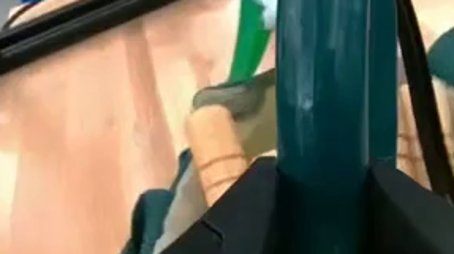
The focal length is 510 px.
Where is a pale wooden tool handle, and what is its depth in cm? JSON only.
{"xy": [215, 144], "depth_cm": 16.9}
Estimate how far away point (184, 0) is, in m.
0.613
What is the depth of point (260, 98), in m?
0.198
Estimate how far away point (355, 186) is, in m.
0.090
